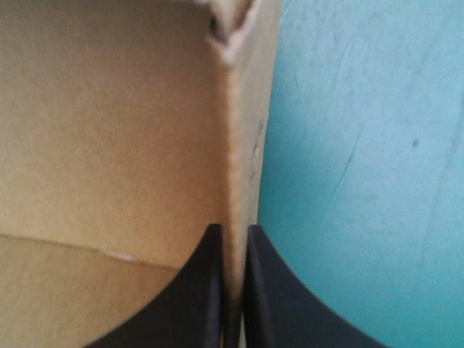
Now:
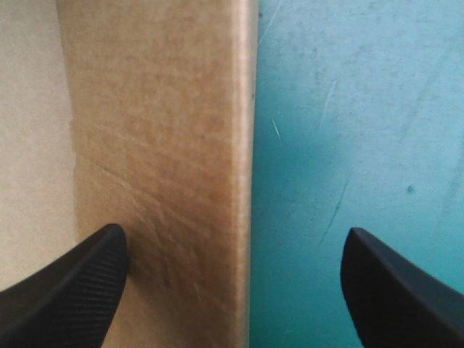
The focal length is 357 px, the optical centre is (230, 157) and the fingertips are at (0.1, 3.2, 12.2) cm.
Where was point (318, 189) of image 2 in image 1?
[333, 142]
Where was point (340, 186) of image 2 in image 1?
[353, 140]
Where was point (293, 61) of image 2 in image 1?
[316, 24]
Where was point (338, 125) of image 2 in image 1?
[352, 82]
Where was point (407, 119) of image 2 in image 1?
[411, 79]
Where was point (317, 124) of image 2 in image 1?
[334, 81]
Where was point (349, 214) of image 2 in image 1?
[360, 167]
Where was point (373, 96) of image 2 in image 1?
[383, 56]
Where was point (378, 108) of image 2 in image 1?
[388, 67]
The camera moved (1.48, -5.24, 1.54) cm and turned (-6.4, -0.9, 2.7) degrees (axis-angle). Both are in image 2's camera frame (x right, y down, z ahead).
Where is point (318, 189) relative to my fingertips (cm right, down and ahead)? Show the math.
Match in image 1: (333, 142)
Lens distortion: small
Without the rotation = (333, 142) rotated by (6.4, 0.9, -2.7) degrees = (339, 96)
Parallax in y = 96 - 189 = -93 px
Pixels from centre = 96 - 157 = -61 px
Depth = (focal length * move down - pixels from centre * move ahead) / parallax = (357 * (-5.24) - (-61) * 1.54) / (-93) = (-1870.68 - (-93.94)) / (-93) = -1776.74 / (-93) = 19.1 cm
Right of the camera = (x - centre x) * depth / focal length = (318 - 230) * 19.1 / 357 = 4.7 cm
Down from the camera = (y - centre y) * depth / focal length = (189 - 157) * 19.1 / 357 = 1.7 cm
Offset = (right, down, depth) - fingertips = (4.7, 1.7, 19.1) - (0.1, 3.2, 12.2) = (4.6, -1.5, 6.9) cm
Would closing now pinch that exact spot? no
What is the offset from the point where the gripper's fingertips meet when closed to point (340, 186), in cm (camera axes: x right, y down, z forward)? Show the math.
Match in image 1: (353, 140)
Lens distortion: small
Without the rotation = (353, 140) rotated by (6.4, 0.9, -2.7) degrees = (359, 93)
Parallax in y = 93 - 186 = -93 px
Pixels from centre = 93 - 157 = -64 px
Depth = (focal length * move down - pixels from centre * move ahead) / parallax = (357 * (-5.24) - (-64) * 1.54) / (-93) = (-1870.68 - (-98.56)) / (-93) = -1772.12 / (-93) = 19.1 cm
Right of the camera = (x - centre x) * depth / focal length = (340 - 230) * 19.1 / 357 = 5.9 cm
Down from the camera = (y - centre y) * depth / focal length = (186 - 157) * 19.1 / 357 = 1.6 cm
Offset = (right, down, depth) - fingertips = (5.9, 1.6, 19.1) - (0.1, 3.2, 12.2) = (5.8, -1.6, 6.9) cm
Would closing now pinch that exact spot? no
